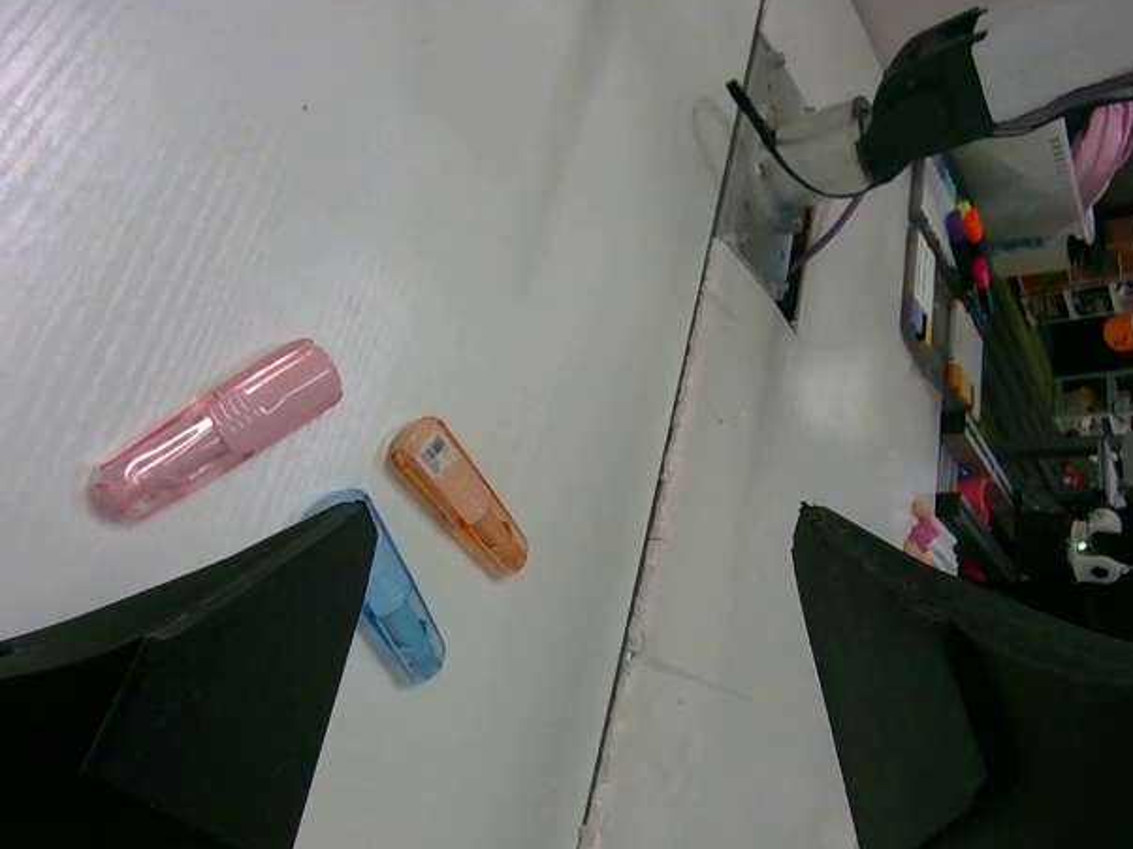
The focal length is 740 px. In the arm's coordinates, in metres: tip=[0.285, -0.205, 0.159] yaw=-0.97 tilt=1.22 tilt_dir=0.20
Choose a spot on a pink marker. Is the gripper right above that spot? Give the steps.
Pink marker: pixel (283, 392)
Going straight down, the gripper lands at: (256, 539)
Offset right in the picture: about 0.000 m
Offset up in the picture: about 0.050 m
Picture right, in the arm's axes = (cos(yaw), sin(yaw)) = (cos(-0.97), sin(-0.97)) = (0.565, -0.825)
Picture up, in the arm's axes = (-sin(yaw), cos(yaw)) = (0.825, 0.565)
Move = offset right * picture right + offset up * picture up = 0.000 * (0.565, -0.825) + 0.050 * (0.825, 0.565) = (0.041, 0.028) m
Target = tip + move = (0.285, -0.205) + (0.041, 0.028) = (0.326, -0.177) m
Distance to move = sqrt(0.041^2 + 0.028^2) = 0.050 m
Lined up (within 0.02 m)? 0.050 >= 0.02, so no
